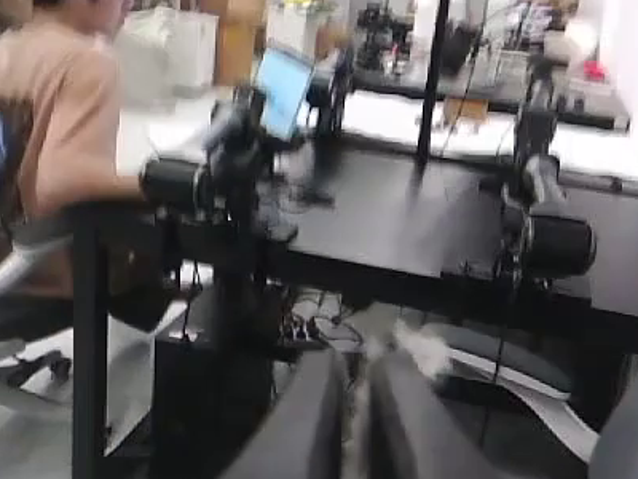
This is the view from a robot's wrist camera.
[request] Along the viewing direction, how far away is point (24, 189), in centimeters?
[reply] Around 165.4 centimeters.
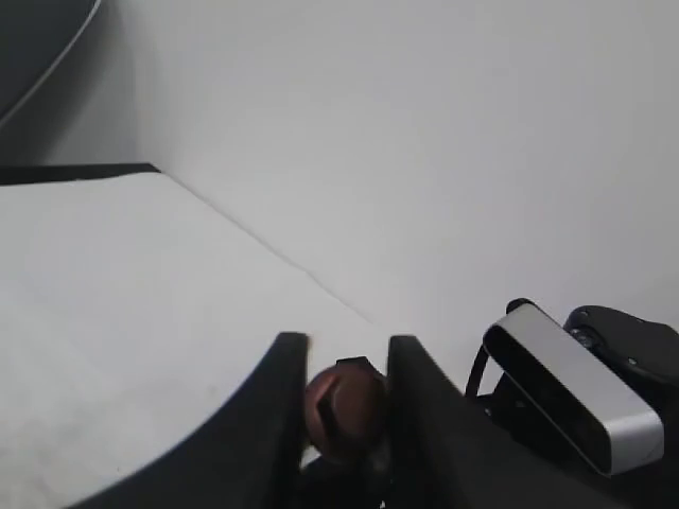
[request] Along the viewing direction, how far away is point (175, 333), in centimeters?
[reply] Around 49.9 centimeters.
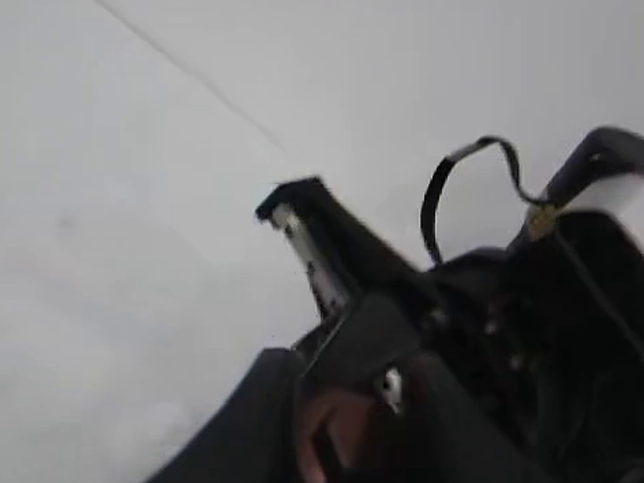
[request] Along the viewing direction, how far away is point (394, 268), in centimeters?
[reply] Around 20.9 centimeters.
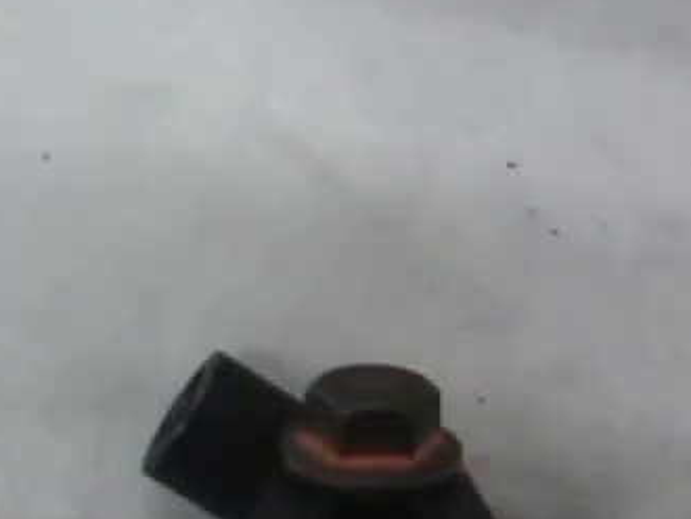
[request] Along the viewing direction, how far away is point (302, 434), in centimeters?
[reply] Around 11.2 centimeters.
